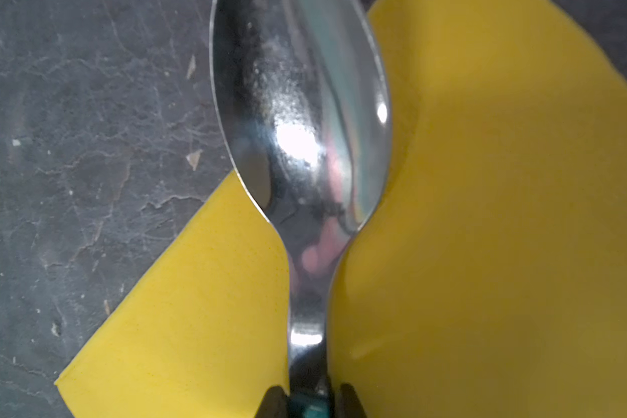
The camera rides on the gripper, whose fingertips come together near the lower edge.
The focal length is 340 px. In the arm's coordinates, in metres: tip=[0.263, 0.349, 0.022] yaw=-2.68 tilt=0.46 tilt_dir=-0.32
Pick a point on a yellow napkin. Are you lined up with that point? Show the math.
Yellow napkin: pixel (567, 323)
Where the gripper would land: (309, 410)
Error right in the picture ≈ 0.061 m
Error up in the picture ≈ 0.029 m
Picture right, in the arm's axes = (cos(yaw), sin(yaw)) = (cos(-2.68), sin(-2.68)) = (-0.895, -0.445)
Picture up, in the arm's axes = (-sin(yaw), cos(yaw)) = (0.445, -0.895)
Move = error right × picture right + error up × picture up = 0.061 × (-0.895, -0.445) + 0.029 × (0.445, -0.895) = (-0.042, -0.053) m
Goal = tip + move = (0.263, 0.349) + (-0.042, -0.053) = (0.221, 0.296) m
Distance to move = √((-0.042)² + (-0.053)²) = 0.068 m
Lined up (within 0.02 m)? 0.068 ≥ 0.02, so no
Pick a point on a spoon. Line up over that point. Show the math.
Spoon: pixel (299, 82)
Where the gripper would land: (309, 410)
Error right in the picture ≈ 0.002 m
Error up in the picture ≈ 0.080 m
Picture right, in the arm's axes = (cos(yaw), sin(yaw)) = (cos(-2.68), sin(-2.68)) = (-0.895, -0.445)
Picture up, in the arm's axes = (-sin(yaw), cos(yaw)) = (0.445, -0.895)
Move = error right × picture right + error up × picture up = 0.002 × (-0.895, -0.445) + 0.080 × (0.445, -0.895) = (0.034, -0.072) m
Goal = tip + move = (0.263, 0.349) + (0.034, -0.072) = (0.297, 0.277) m
Distance to move = √(0.034² + (-0.072)²) = 0.080 m
Lined up already (within 0.02 m)? 0.080 ≥ 0.02, so no
